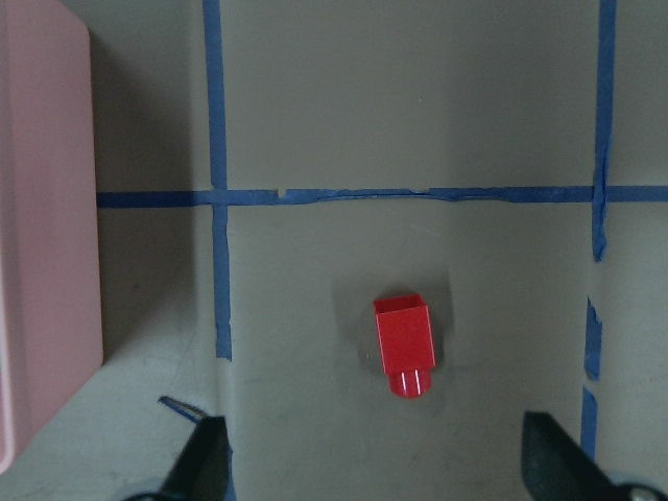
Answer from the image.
sensor-to-spot at x=440, y=213 distance ... 30.2 centimetres.
range to the spot at x=31, y=359 ... 22.9 centimetres.
sensor-to-spot at x=559, y=126 distance ... 29.4 centimetres.
